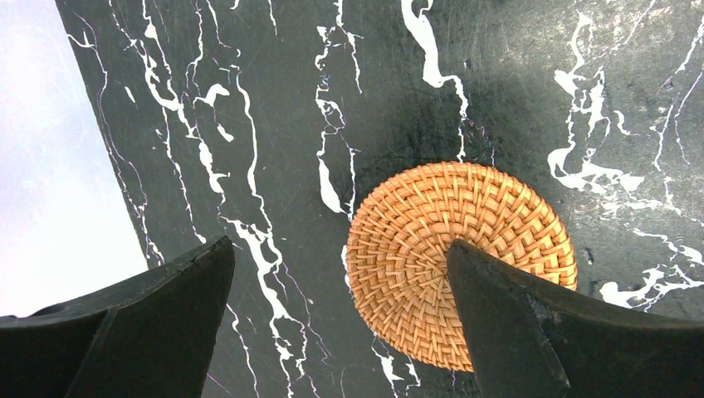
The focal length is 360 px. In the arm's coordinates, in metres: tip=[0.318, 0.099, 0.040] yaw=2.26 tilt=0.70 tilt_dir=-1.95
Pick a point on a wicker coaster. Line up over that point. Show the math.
Wicker coaster: pixel (443, 202)
Going straight down, the gripper lands at: (356, 229)
Offset right in the picture ≈ 0.038 m
Offset up in the picture ≈ 0.018 m
Picture right, in the arm's axes = (cos(yaw), sin(yaw)) = (cos(2.26), sin(2.26)) = (-0.636, 0.772)
Picture up, in the arm's axes = (-sin(yaw), cos(yaw)) = (-0.772, -0.636)
Move = offset right · picture right + offset up · picture up = 0.038 · (-0.636, 0.772) + 0.018 · (-0.772, -0.636) = (-0.038, 0.018) m
New position = tip + move = (0.318, 0.099) + (-0.038, 0.018) = (0.280, 0.117) m
Length of the move = √((-0.038)² + 0.018²) = 0.042 m
Lined up to begin with (within 0.02 m)? 0.042 ≥ 0.02, so no
